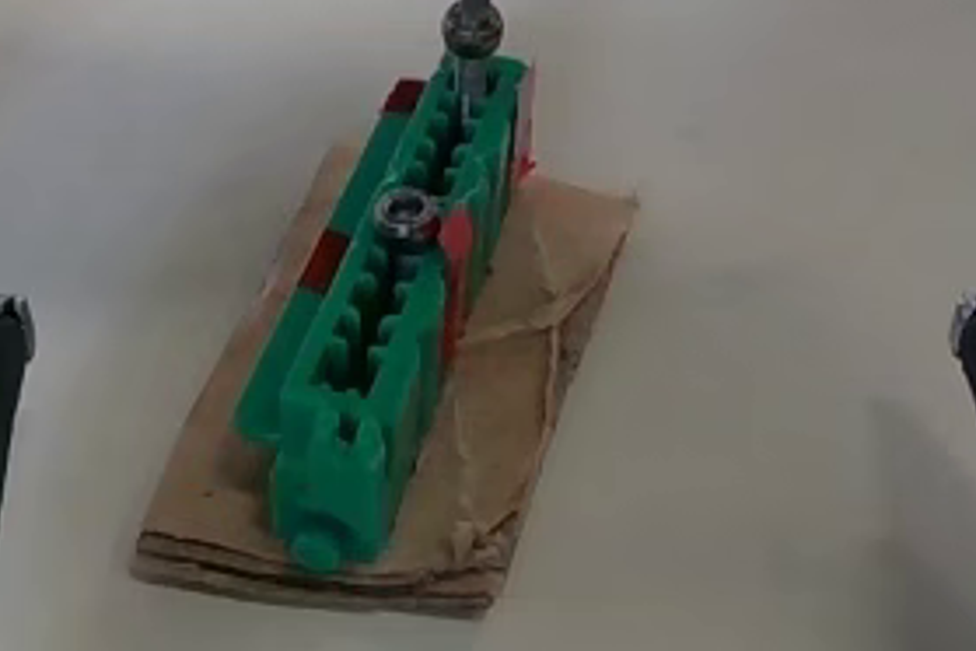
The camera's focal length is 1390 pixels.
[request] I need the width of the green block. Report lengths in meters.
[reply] 0.013
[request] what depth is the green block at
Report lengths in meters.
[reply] 0.101
